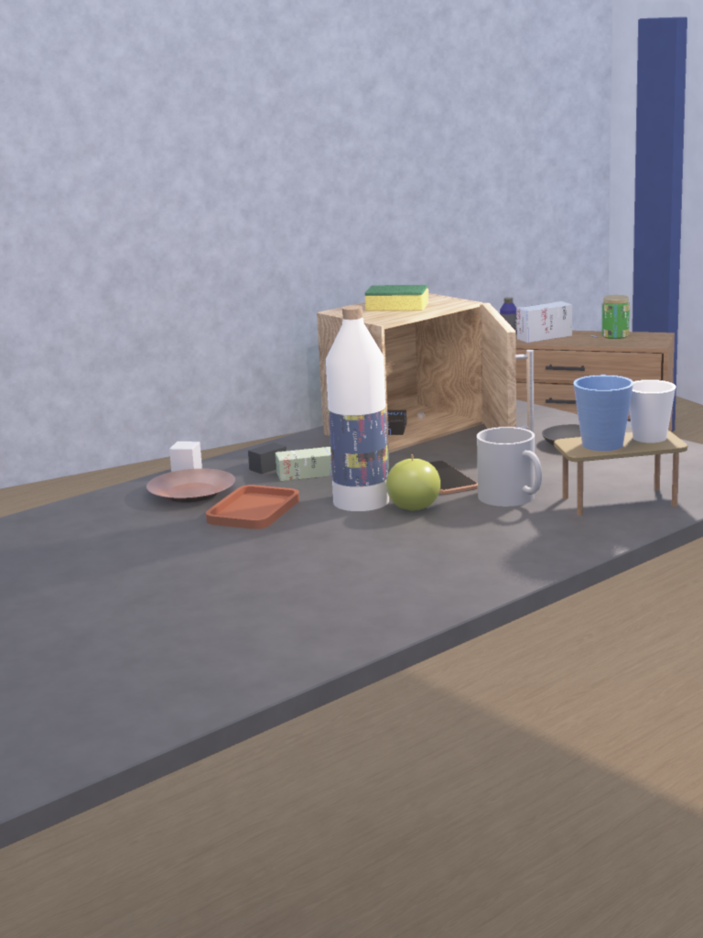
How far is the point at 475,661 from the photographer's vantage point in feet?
11.14

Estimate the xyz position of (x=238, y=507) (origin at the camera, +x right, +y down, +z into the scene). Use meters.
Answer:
(-0.178, 0.061, 2.144)

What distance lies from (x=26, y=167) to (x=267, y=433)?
135.4 cm

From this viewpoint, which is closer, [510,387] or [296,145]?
[510,387]

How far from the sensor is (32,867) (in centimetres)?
265.5

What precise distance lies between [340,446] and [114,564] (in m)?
0.39

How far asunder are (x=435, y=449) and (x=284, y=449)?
0.27m

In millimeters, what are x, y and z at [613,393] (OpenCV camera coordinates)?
(383, -110, 1995)

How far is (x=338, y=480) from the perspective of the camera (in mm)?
2113

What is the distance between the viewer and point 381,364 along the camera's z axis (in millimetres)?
2065

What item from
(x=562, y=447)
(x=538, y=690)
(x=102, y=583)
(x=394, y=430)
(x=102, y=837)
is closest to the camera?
(x=102, y=583)

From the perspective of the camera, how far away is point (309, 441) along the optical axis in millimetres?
2466

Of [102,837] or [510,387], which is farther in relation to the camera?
[102,837]

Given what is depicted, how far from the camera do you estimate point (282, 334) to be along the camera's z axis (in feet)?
17.02

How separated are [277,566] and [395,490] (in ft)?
0.83

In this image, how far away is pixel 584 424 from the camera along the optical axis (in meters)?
2.04

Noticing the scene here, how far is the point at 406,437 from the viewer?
8.026ft
